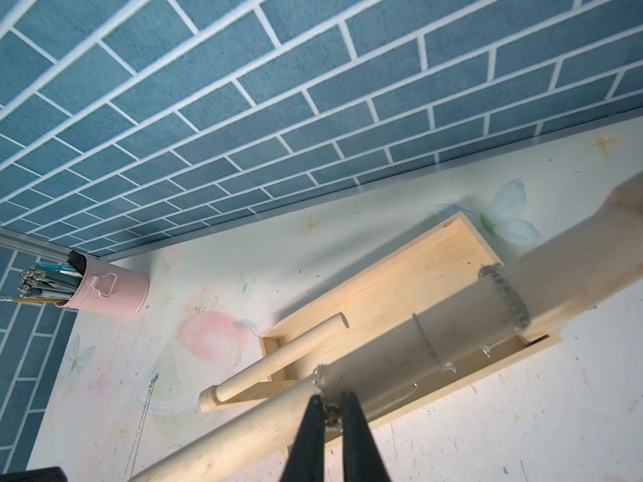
Depth to the surface at (492, 374), please. Answer in a sentence.
From the lens, the surface at (492, 374) is about 10.0 in away.

Check whether the distance from the camera to the surface at (59, 114) is below 21 in. Yes or no?
Yes.

Quick one: depth of the surface at (209, 459)? Answer in a sentence.
The surface at (209, 459) lies at roughly 4.3 in from the camera.

Depth reading at the surface at (296, 223)? Answer in a sentence.
By my estimate, the surface at (296, 223) is 18.6 in from the camera.

Could you work out the distance between the surface at (39, 106) and the surface at (59, 114)? Answer in a sentence.
The straight-line distance between the surface at (39, 106) and the surface at (59, 114) is 0.7 in.

In this picture, how far from the camera is the surface at (429, 84)? Tell me briefly.
The surface at (429, 84) is at a depth of 12.0 in.

How far off is the surface at (39, 106) from whoever took this picture? Answer in a sentence.
The z-distance from the camera to the surface at (39, 106) is 13.4 in.

Report the depth value at the surface at (104, 398). Answer in a sentence.
In this image, the depth of the surface at (104, 398) is roughly 20.7 in.

